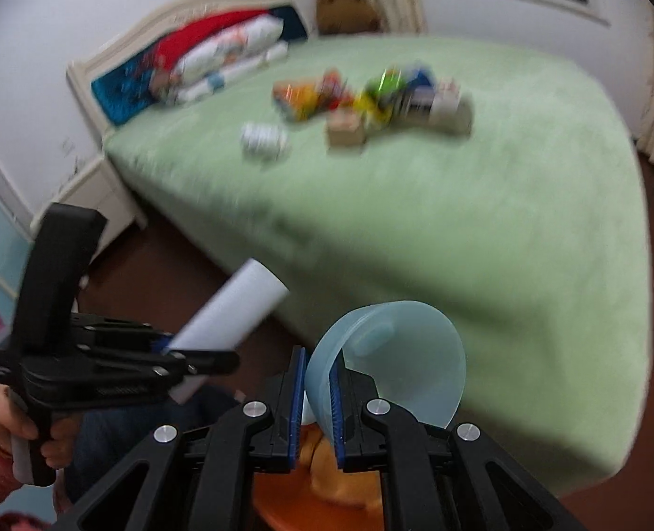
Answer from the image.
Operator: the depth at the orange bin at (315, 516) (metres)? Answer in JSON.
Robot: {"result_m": 0.320}
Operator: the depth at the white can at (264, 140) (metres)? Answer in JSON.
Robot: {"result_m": 0.295}
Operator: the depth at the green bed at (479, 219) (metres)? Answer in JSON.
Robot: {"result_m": 0.185}
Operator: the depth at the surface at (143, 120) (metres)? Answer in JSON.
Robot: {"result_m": 1.107}
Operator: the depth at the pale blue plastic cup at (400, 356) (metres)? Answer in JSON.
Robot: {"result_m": 0.137}
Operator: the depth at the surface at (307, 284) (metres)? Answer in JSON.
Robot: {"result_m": 0.288}
